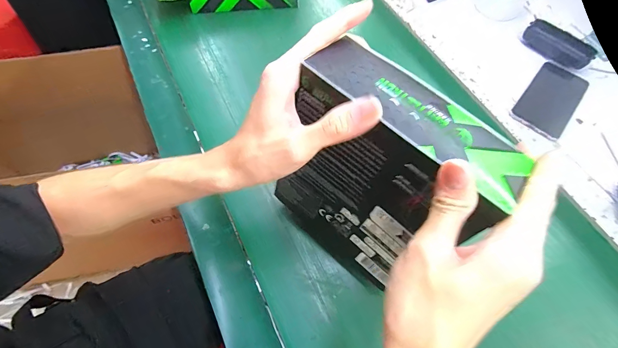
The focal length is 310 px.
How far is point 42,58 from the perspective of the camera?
27.22 inches

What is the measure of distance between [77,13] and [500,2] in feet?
3.474

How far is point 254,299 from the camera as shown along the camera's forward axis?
33.1cm

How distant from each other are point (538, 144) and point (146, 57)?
0.595m

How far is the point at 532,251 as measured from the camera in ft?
0.560

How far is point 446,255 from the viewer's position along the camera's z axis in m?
0.169

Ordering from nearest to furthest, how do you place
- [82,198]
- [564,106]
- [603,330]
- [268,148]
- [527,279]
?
[527,279], [268,148], [82,198], [603,330], [564,106]

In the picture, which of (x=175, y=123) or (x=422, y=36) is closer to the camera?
(x=175, y=123)

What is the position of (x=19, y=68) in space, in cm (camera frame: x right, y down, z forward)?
(-64.4, -23.5, 69.3)

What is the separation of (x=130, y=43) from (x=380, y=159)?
0.469 metres

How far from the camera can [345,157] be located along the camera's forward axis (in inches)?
9.41

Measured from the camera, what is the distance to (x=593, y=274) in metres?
0.380

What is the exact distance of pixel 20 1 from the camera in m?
0.805

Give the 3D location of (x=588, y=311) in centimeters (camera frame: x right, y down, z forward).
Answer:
(32.7, 16.1, 36.5)

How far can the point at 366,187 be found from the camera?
245mm

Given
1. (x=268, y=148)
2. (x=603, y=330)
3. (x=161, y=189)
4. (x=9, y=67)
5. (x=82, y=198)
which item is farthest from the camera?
(x=9, y=67)

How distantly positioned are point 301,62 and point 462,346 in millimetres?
198

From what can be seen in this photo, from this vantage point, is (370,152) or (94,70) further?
(94,70)

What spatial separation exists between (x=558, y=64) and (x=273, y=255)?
55.1cm

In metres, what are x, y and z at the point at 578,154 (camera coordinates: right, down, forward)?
(0.378, -0.027, 0.437)

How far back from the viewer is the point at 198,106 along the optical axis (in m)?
0.573

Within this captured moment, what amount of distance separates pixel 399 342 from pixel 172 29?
1.860 feet

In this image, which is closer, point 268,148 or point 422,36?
point 268,148
